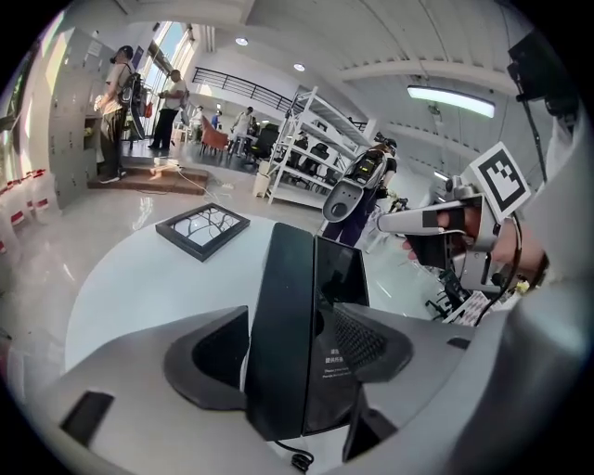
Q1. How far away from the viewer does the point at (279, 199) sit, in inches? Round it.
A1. ~107 inches

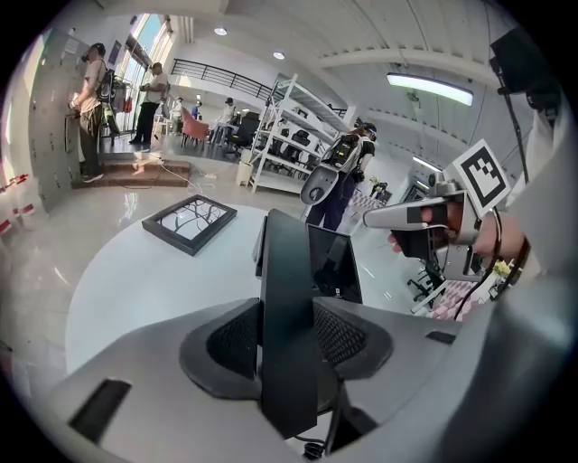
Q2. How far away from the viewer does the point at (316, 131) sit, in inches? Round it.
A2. ~87 inches

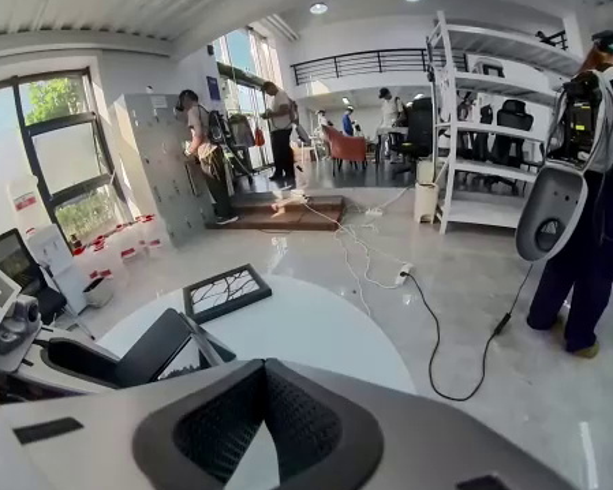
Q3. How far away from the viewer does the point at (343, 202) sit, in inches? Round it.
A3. ~100 inches

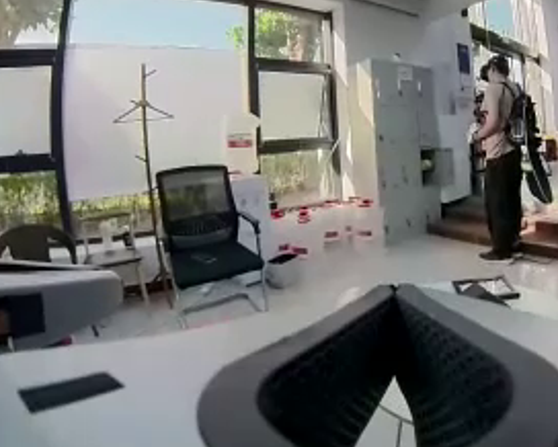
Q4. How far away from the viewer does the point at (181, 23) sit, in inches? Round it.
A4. ~102 inches

